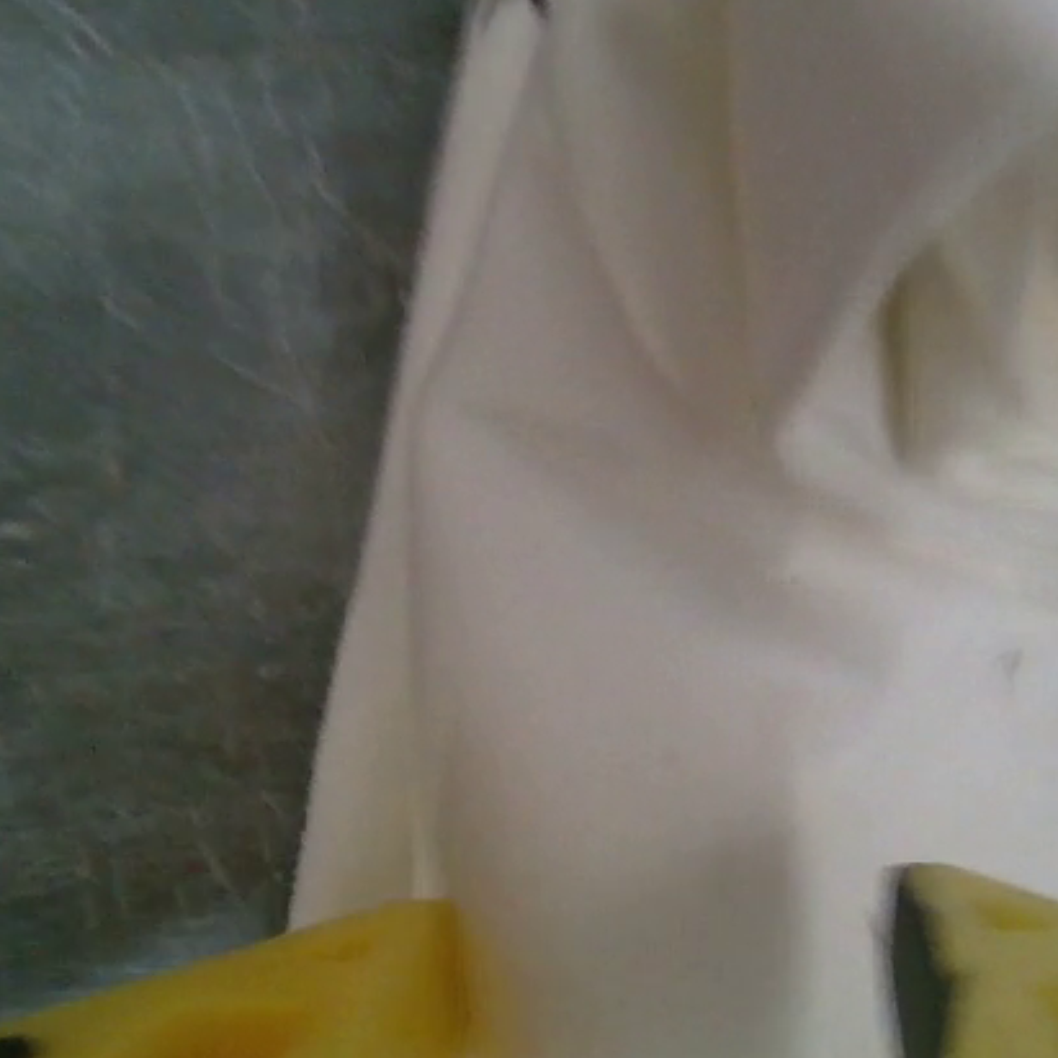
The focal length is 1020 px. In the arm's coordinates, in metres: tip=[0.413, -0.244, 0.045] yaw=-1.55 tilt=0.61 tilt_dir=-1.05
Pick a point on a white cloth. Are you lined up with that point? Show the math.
White cloth: pixel (783, 673)
Where the gripper would land if it went straight down: (568, 833)
Error right in the picture ~ 0.031 m
Error up in the picture ~ 0.012 m
Picture right, in the arm's axes = (cos(yaw), sin(yaw)) = (cos(-1.55), sin(-1.55)) = (0.021, -1.000)
Picture up, in the arm's axes = (-sin(yaw), cos(yaw)) = (1.000, 0.021)
Move = error right * picture right + error up * picture up = 0.031 * (0.021, -1.000) + 0.012 * (1.000, 0.021) = (0.013, -0.031) m
New position = tip + move = (0.413, -0.244) + (0.013, -0.031) = (0.426, -0.275) m
Distance to move = sqrt(0.013**2 + (-0.031)**2) = 0.034 m
Lined up (within 0.02 m)? 0.034 >= 0.02, so no
